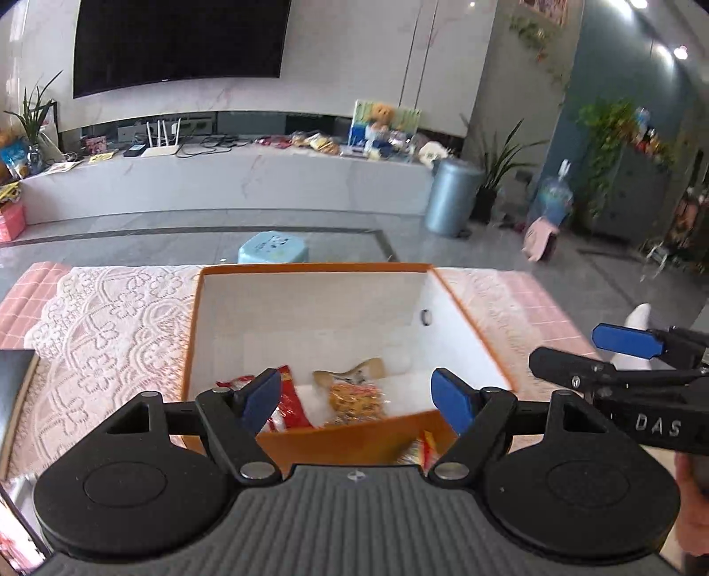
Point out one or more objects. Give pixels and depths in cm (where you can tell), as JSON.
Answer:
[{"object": "orange box", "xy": [310, 268], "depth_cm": 38.5}, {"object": "red snack packet", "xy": [290, 406], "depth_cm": 32.2}, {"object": "lace-covered tabletop", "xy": [111, 319]}, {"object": "yellow snack bag", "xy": [355, 397], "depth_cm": 34.9}]

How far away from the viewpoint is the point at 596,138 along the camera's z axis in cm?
185.9

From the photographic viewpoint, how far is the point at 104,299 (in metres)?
0.42

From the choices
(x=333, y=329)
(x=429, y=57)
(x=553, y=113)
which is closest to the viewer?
(x=333, y=329)

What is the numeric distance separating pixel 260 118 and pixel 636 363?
1.89 metres

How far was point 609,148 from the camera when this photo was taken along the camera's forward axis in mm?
1801

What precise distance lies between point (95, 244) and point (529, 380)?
5.595 ft

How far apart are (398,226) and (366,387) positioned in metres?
1.45

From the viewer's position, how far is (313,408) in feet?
1.12

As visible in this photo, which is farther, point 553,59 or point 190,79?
point 553,59

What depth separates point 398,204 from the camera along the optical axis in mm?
1790

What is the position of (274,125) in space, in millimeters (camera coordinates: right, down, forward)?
(-456, -955, 1626)

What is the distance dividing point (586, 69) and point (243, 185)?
2.52m

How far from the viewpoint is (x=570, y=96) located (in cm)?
168.5

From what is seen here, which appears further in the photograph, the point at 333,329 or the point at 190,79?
the point at 190,79

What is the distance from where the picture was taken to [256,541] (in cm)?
4.3

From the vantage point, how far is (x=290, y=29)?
1.24 meters

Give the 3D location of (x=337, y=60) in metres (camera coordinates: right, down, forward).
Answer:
(-0.096, -1.241, 1.414)
